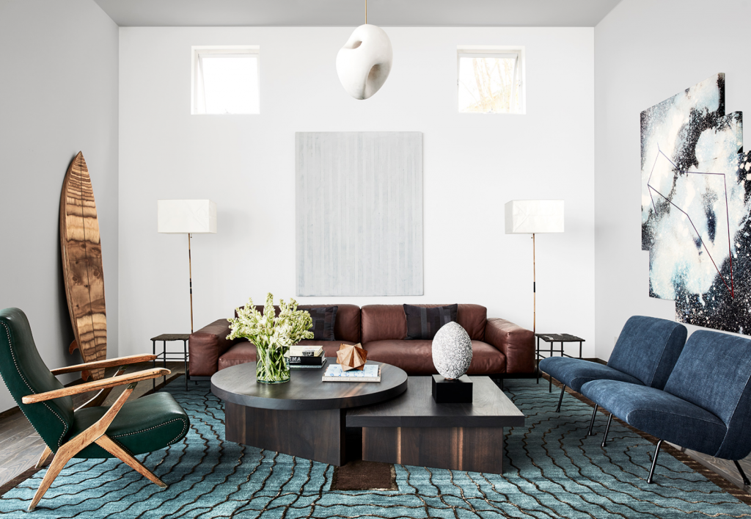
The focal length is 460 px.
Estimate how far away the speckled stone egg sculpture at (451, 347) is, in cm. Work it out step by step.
Edges: (451, 321), (451, 379)
True size: about 33.7 cm
Apparent size = 379 - 321 = 58 px
Distance = focal length * true size / apparent size = 460 * 33.7 / 58 = 267.3 cm
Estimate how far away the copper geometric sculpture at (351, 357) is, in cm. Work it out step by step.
Edges: (336, 357), (366, 357)
True size: about 19.4 cm
Apparent size = 366 - 336 = 30 px
Distance = focal length * true size / apparent size = 460 * 19.4 / 30 = 297.5 cm
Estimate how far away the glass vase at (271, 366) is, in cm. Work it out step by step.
Edges: (271, 347), (271, 383)
True size: about 22.9 cm
Apparent size = 383 - 347 = 36 px
Distance = focal length * true size / apparent size = 460 * 22.9 / 36 = 292.6 cm
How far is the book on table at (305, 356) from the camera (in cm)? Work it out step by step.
Edges: (284, 356), (325, 356)
True size: about 29.5 cm
Apparent size = 325 - 284 = 41 px
Distance = focal length * true size / apparent size = 460 * 29.5 / 41 = 331.0 cm
